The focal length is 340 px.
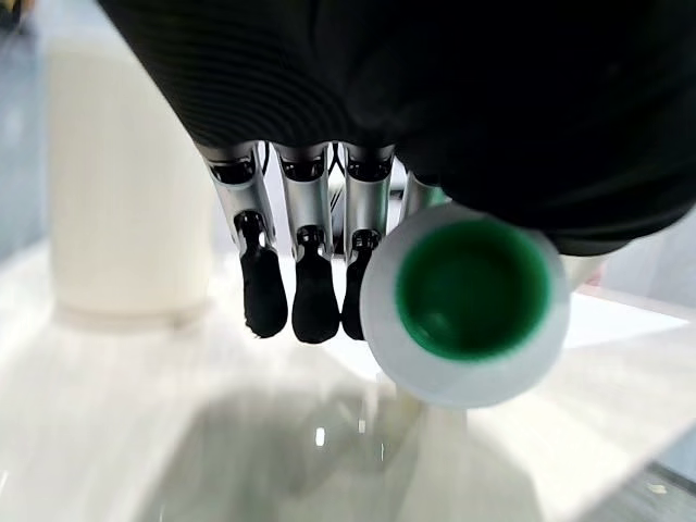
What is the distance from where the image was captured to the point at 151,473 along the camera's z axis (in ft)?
0.380

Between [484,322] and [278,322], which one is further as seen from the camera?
[278,322]

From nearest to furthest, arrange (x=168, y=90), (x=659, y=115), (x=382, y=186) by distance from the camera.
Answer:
(x=659, y=115)
(x=168, y=90)
(x=382, y=186)

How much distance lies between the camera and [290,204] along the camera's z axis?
119 millimetres

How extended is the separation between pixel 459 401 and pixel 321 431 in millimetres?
71

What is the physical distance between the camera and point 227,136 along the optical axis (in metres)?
0.080

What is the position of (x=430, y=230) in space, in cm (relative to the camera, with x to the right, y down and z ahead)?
(2.0, -1.3, 8.8)

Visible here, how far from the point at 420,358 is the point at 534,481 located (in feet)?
0.267

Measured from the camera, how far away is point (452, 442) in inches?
5.46

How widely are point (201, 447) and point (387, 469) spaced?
0.070 meters

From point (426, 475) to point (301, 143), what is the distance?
118 millimetres

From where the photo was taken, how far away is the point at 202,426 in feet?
0.453

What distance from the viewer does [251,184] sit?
121 mm

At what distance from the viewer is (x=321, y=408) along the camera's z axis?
152 mm

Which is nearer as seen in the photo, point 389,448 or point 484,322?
point 484,322

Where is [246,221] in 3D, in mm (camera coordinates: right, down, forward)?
(-41, -22, 128)

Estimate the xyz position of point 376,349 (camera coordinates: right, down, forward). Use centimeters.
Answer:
(0.6, 1.9, 9.4)

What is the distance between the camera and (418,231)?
9.0cm

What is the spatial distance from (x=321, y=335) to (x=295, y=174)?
0.056 metres

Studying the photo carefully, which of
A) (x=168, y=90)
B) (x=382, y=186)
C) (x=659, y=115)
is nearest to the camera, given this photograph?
(x=659, y=115)

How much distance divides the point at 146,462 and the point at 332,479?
0.065 metres

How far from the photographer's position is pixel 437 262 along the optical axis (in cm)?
9.0

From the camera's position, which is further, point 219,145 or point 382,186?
point 382,186
